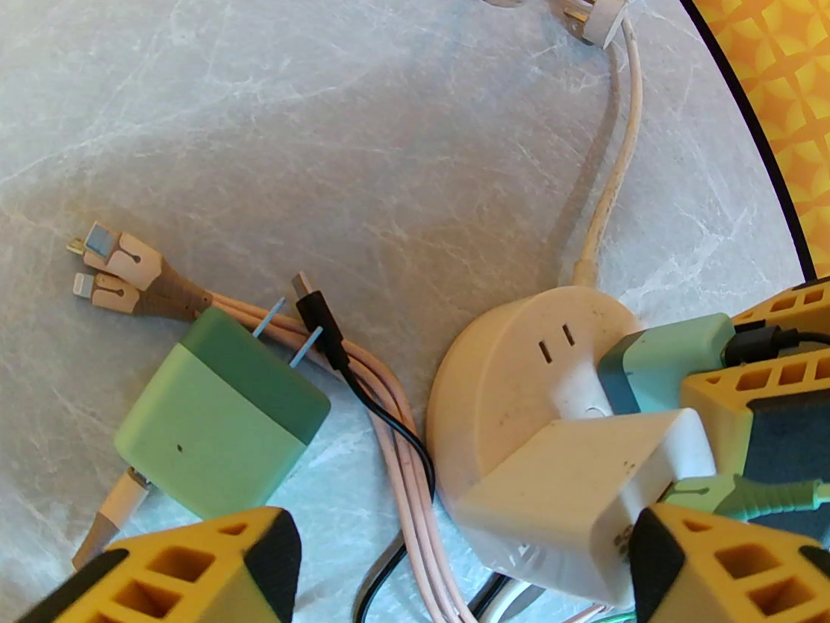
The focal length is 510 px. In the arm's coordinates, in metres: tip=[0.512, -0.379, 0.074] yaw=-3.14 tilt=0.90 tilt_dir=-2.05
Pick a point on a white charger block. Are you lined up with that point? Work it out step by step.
White charger block: at (551, 518)
Where the gripper would land if it went straight down: (326, 481)
Error right in the image ~ 0.027 m
Error up in the image ~ -0.004 m
Image right, in the arm's axes = (cos(yaw), sin(yaw)) = (cos(-3.14), sin(-3.14)) = (-1.000, -0.002)
Image up, in the arm's axes = (-sin(yaw), cos(yaw)) = (0.002, -1.000)
Move = error right * image right + error up * image up = 0.027 * (-1.000, -0.002) + (-0.004) * (0.002, -1.000) = (-0.027, 0.004) m
New position = tip + move = (0.512, -0.379) + (-0.027, 0.004) = (0.485, -0.375) m
Length of the move = sqrt((-0.027)**2 + 0.004**2) = 0.027 m
Lined up (within 0.02 m)? 0.027 >= 0.02, so no
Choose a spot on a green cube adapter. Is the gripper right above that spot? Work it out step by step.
Green cube adapter: at (223, 419)
Where the gripper would land if it went straight down: (326, 481)
Error right in the image ~ -0.035 m
Error up in the image ~ 0.017 m
Image right, in the arm's axes = (cos(yaw), sin(yaw)) = (cos(-3.14), sin(-3.14)) = (-1.000, -0.002)
Image up, in the arm's axes = (-sin(yaw), cos(yaw)) = (0.002, -1.000)
Move = error right * image right + error up * image up = -0.035 * (-1.000, -0.002) + 0.017 * (0.002, -1.000) = (0.035, -0.017) m
New position = tip + move = (0.512, -0.379) + (0.035, -0.017) = (0.547, -0.396) m
Length of the move = sqrt(0.035**2 + (-0.017)**2) = 0.039 m
Lined up (within 0.02 m)? 0.039 >= 0.02, so no
